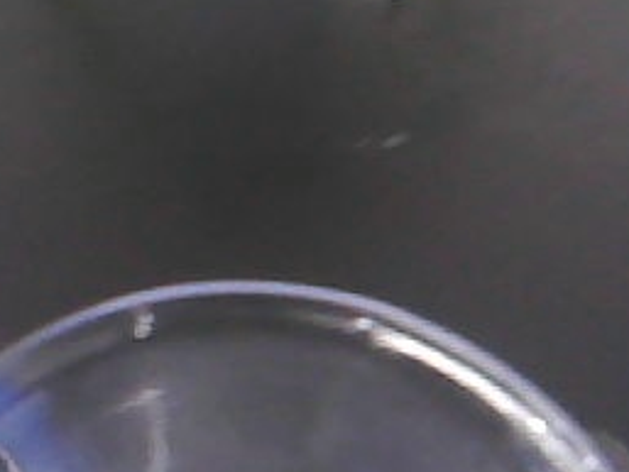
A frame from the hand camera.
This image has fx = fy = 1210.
Where along the depth axis is pixel 15,284, counting from the camera? ~53.6 cm
Quick one: depth of pixel 473,470? ~11.5 cm
Which one's nearer, pixel 231,167 or pixel 356,358? pixel 356,358
